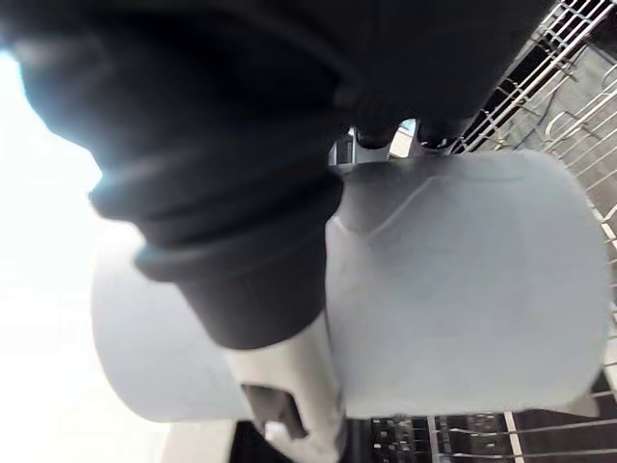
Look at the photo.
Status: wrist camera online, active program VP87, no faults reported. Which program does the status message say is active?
The active program is VP87.

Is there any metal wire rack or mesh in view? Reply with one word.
Yes

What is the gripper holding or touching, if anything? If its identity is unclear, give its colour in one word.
White

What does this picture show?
A close-up from a gripper camera shows a dark, ridged gripper part in front of a large, smooth whitish object, with metal wire racks around the edges.

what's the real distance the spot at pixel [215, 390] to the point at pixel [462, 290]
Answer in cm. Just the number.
8.5

